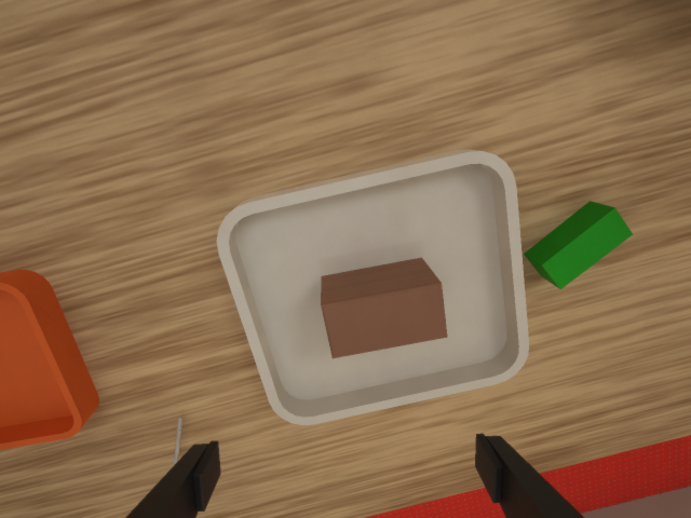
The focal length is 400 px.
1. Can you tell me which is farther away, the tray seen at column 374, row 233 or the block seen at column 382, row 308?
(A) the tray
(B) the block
(A) the tray
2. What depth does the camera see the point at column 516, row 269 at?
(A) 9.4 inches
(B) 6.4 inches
(A) 9.4 inches
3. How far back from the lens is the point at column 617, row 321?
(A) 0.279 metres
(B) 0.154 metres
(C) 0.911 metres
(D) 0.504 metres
(A) 0.279 metres
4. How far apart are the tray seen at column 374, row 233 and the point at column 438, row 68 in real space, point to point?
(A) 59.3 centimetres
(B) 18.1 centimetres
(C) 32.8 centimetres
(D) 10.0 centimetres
(D) 10.0 centimetres
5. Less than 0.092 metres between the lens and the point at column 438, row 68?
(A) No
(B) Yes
(A) No
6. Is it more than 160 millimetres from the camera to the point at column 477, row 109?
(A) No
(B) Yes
(B) Yes
